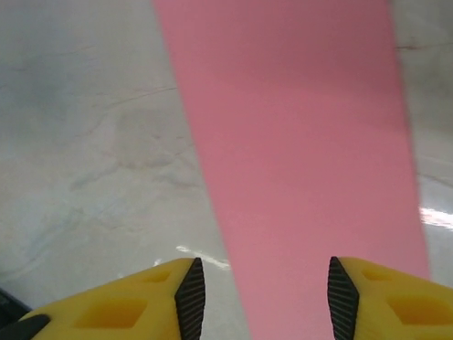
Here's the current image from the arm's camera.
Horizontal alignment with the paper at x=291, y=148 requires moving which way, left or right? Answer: right
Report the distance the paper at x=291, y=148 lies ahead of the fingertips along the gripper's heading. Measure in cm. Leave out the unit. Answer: 6.7
